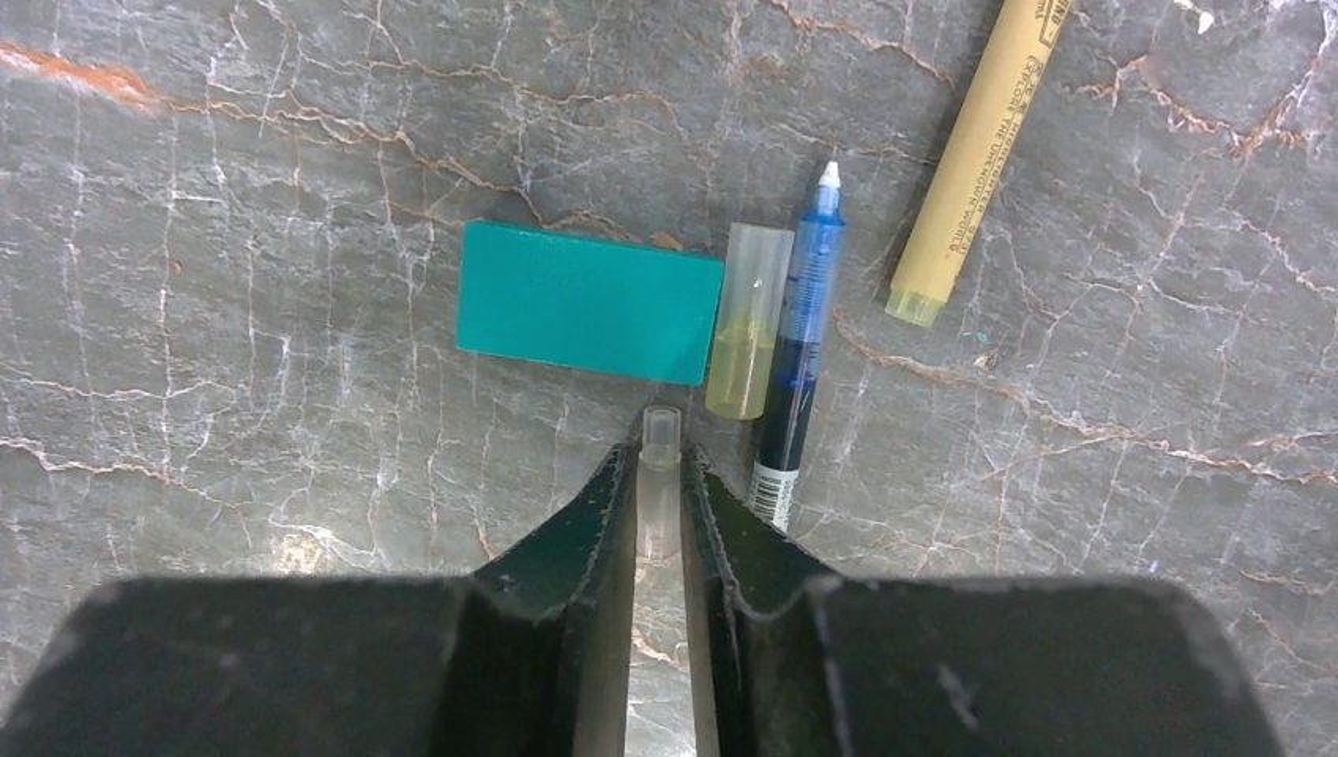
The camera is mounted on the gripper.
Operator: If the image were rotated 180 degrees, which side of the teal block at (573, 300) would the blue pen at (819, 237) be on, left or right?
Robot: Left.
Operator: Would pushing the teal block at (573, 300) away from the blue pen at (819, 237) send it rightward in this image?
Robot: No.
